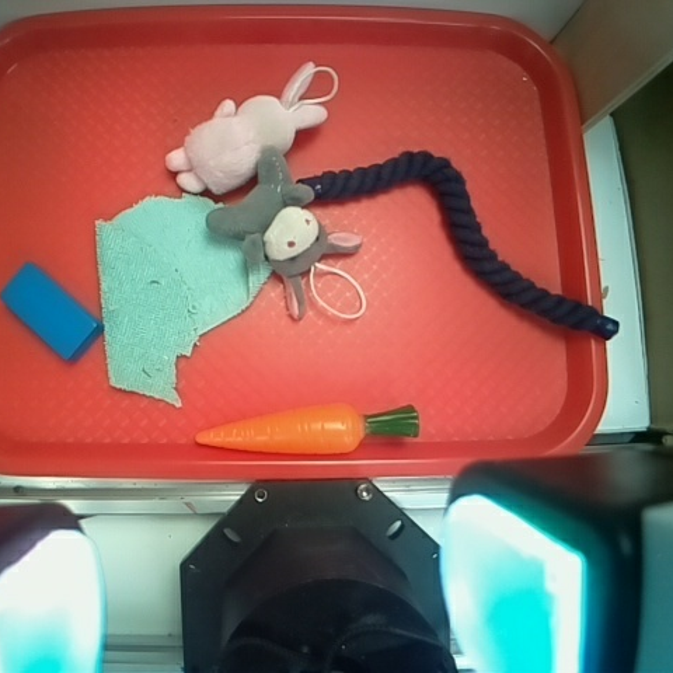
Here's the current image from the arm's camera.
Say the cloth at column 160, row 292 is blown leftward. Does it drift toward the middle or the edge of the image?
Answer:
The edge
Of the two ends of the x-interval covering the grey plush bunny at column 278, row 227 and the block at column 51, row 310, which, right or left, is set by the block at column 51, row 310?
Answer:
Left
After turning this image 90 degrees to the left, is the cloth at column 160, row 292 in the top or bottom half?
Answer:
Bottom
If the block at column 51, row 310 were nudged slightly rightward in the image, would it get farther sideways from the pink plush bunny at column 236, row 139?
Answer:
No
